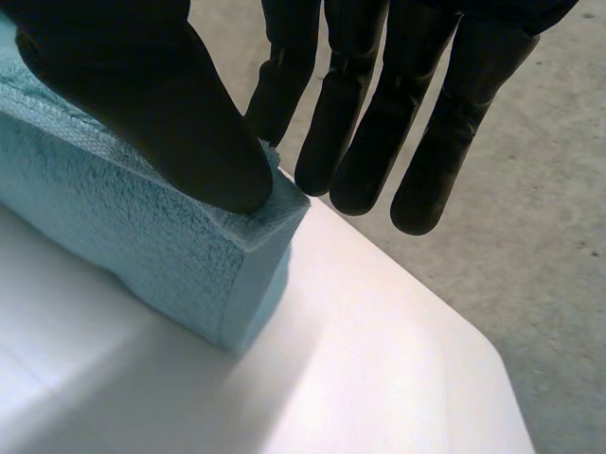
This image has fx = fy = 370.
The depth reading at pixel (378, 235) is 660mm.
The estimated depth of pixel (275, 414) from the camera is 227mm.
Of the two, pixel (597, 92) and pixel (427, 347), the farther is pixel (597, 92).
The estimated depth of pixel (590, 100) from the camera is 525mm.
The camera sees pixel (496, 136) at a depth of 571mm.
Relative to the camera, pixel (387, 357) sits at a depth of 364mm.
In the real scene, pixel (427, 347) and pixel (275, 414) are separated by 274mm, point to point.
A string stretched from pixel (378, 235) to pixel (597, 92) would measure 375mm.
